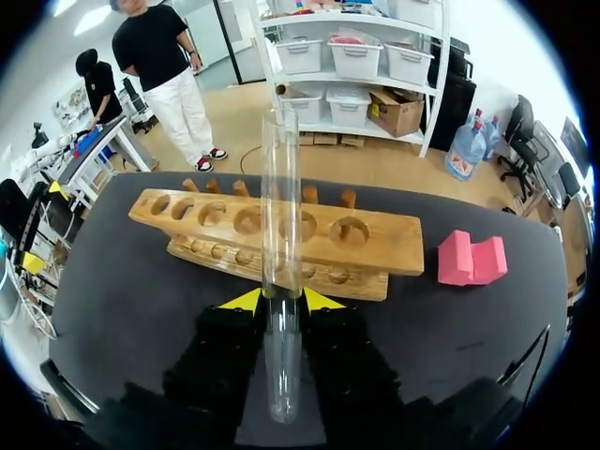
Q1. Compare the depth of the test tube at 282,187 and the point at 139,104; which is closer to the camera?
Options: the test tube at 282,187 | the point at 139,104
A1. the test tube at 282,187

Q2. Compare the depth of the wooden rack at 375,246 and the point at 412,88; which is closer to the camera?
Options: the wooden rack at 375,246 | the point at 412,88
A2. the wooden rack at 375,246

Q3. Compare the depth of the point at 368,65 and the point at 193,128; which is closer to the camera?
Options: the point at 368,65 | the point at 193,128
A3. the point at 368,65

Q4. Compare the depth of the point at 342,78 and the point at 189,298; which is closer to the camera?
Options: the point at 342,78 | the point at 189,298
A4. the point at 189,298

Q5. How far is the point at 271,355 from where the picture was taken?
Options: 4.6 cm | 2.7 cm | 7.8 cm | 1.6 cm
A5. 7.8 cm

